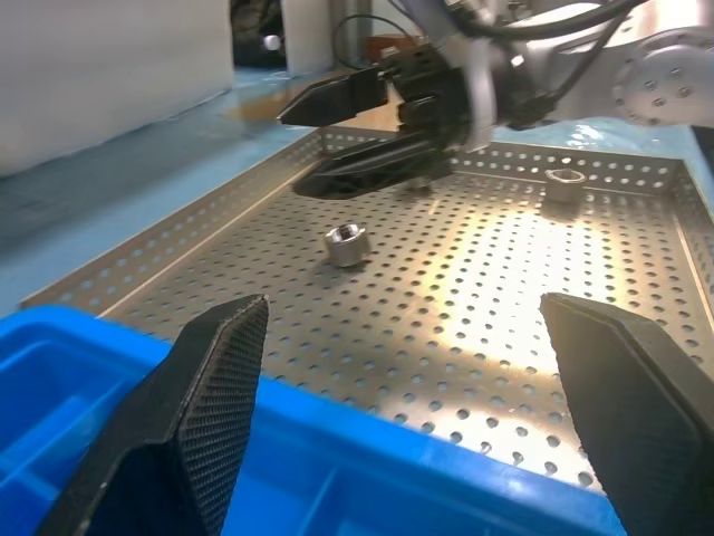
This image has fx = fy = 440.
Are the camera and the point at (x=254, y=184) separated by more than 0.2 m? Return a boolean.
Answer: True
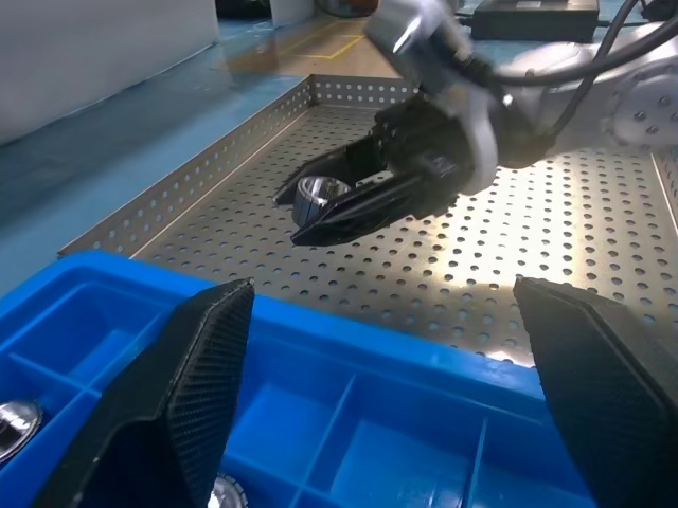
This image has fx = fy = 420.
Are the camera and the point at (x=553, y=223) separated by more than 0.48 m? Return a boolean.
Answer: False
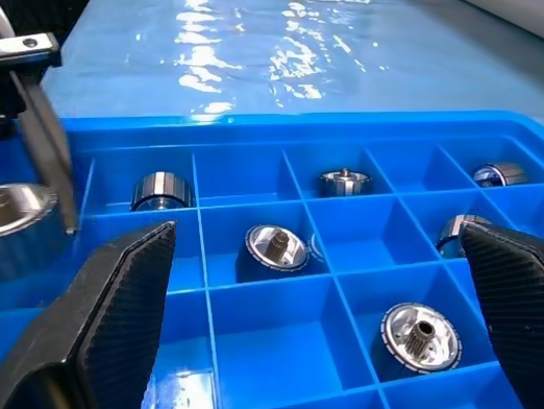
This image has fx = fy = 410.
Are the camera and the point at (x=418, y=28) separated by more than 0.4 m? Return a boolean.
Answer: True
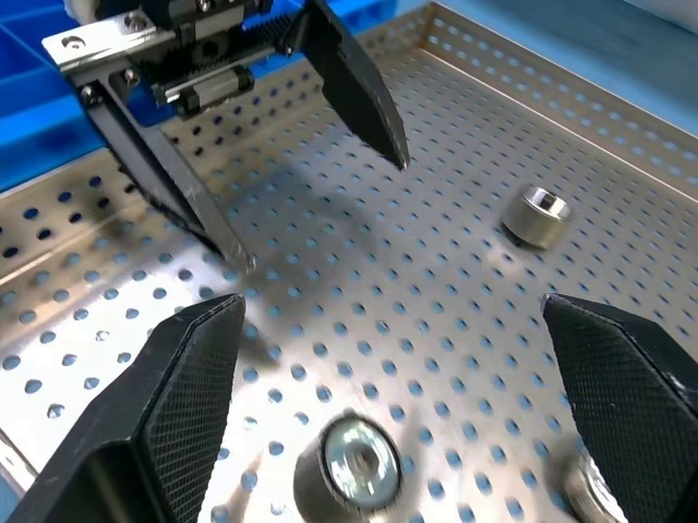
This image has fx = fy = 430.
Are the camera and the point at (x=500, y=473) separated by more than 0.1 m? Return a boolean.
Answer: True
